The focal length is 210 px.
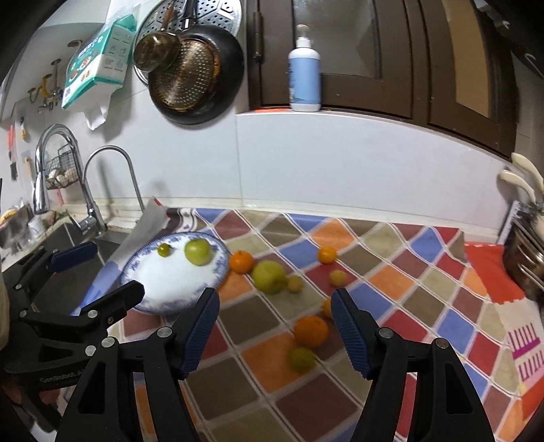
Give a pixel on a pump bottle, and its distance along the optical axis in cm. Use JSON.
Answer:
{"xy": [304, 76], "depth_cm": 30.2}

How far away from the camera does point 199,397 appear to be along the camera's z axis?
0.564ft

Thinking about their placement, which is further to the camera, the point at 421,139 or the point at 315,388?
the point at 421,139

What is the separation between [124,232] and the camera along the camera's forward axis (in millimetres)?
507

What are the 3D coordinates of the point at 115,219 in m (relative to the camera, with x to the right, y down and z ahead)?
(-0.538, -0.048, 0.555)

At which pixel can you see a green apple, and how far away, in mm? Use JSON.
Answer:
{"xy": [198, 251], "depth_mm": 344}

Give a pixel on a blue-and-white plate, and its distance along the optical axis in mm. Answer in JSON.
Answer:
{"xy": [221, 269], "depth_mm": 342}

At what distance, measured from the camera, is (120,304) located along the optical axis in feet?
0.326

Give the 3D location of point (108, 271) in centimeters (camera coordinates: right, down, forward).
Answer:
(-35.9, 8.1, 34.0)

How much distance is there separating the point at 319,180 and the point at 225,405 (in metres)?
0.405

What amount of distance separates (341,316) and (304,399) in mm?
162

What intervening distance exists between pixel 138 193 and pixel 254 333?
38.8 centimetres

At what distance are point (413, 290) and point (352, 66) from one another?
0.462 m

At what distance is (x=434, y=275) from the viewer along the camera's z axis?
0.314m

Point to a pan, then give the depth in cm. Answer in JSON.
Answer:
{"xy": [193, 78], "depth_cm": 28.7}

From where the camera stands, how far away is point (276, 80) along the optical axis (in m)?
0.365

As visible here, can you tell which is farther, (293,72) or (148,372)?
(293,72)

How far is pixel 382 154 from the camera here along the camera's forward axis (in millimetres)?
346

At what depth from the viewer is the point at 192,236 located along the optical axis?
0.431 metres

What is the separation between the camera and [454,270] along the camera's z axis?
12.38 inches

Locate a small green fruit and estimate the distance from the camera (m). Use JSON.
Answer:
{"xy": [164, 249], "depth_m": 0.378}
